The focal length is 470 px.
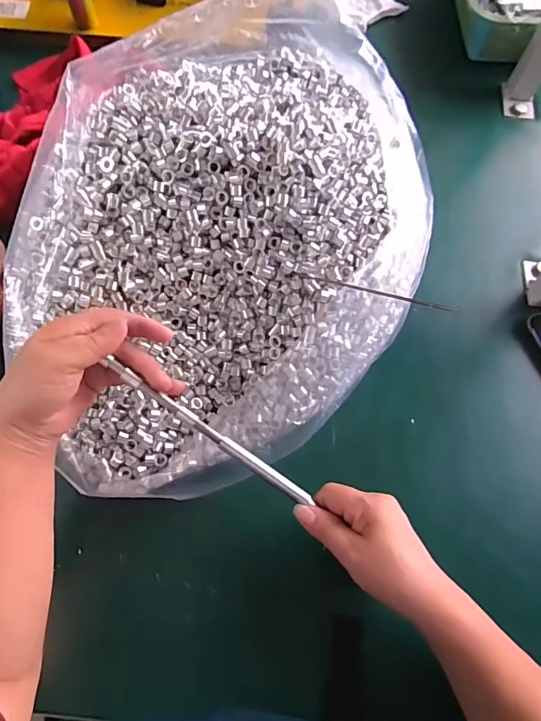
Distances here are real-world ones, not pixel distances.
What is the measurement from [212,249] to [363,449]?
0.249 m

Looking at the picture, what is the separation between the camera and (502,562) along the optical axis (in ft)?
1.442

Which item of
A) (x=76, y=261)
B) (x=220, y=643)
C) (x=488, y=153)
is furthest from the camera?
(x=488, y=153)

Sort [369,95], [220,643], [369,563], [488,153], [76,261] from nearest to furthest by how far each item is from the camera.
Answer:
[369,563] → [220,643] → [76,261] → [369,95] → [488,153]

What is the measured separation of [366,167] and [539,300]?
0.783 feet

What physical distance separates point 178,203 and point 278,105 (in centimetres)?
13.8

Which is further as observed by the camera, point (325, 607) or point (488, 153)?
point (488, 153)

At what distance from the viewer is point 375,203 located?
460mm

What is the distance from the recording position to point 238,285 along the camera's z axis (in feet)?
1.518

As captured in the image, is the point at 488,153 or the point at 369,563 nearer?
the point at 369,563

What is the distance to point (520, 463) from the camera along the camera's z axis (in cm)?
45.8

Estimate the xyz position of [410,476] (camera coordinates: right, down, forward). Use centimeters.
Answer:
(13.9, 11.6, 46.0)

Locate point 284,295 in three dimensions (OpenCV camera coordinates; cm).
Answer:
(1.3, -6.1, 44.9)

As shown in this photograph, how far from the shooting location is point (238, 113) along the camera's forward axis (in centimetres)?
44.7

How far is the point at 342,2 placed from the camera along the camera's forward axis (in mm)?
704

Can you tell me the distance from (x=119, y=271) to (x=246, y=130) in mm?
174

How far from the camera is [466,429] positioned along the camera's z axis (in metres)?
0.464

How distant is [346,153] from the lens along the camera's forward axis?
46.5cm

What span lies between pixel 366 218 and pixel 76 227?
10.70 inches

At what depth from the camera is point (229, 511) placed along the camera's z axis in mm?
432

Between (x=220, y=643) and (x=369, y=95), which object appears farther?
(x=369, y=95)

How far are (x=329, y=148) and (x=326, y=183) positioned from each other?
34mm

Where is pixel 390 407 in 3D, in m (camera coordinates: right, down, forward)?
(0.125, 0.050, 0.485)
